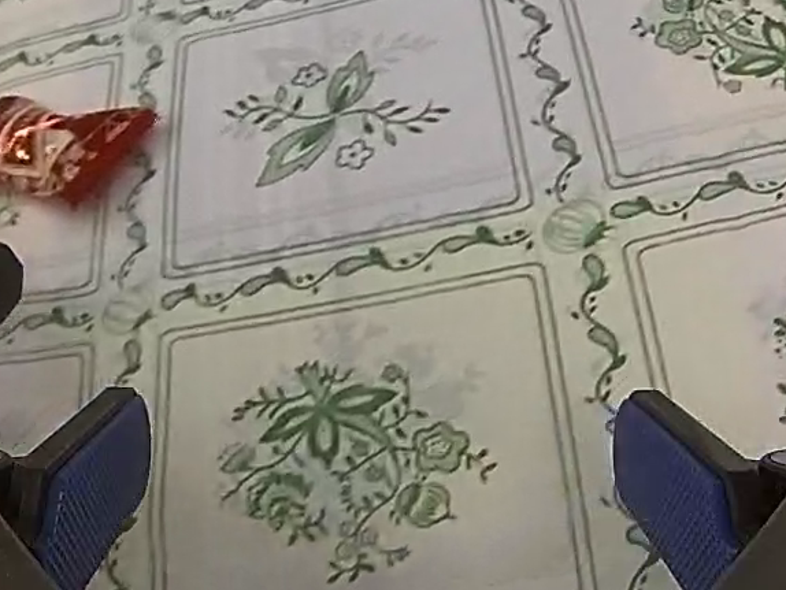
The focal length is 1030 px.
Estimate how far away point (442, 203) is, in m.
0.22
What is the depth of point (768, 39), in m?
0.22
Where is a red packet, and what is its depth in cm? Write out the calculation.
Position in the image: (47, 151)
Opposite edges: (44, 199), (51, 109)
Apparent size = √((51 - 44)² + (199 - 109)²) = 90 px
Real size ≈ 2.2 cm
Distance = focal length · real size / apparent size = 1030 · 2.2 / 90 = 25.2 cm
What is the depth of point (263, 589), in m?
0.18
